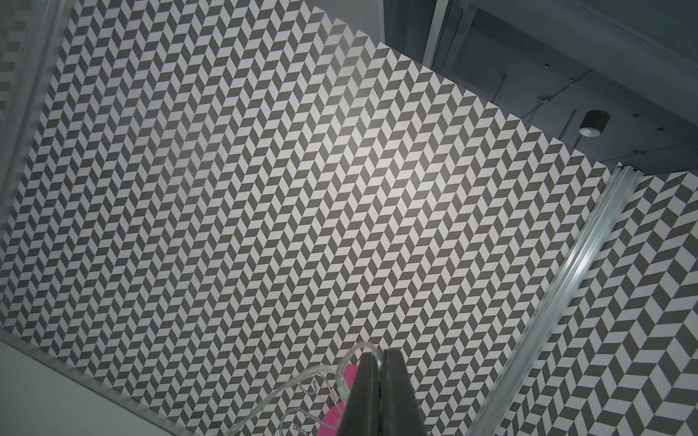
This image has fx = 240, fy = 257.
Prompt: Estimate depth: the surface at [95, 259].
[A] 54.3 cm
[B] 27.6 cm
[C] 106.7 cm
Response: A

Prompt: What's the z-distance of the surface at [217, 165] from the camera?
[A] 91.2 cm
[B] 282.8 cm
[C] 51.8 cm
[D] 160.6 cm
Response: C

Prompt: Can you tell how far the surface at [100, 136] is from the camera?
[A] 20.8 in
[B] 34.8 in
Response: A

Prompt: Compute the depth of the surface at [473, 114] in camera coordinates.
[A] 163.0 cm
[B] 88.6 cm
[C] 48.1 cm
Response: C

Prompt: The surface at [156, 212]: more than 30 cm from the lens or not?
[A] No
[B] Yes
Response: B

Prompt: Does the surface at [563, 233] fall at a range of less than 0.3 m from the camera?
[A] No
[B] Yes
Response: A

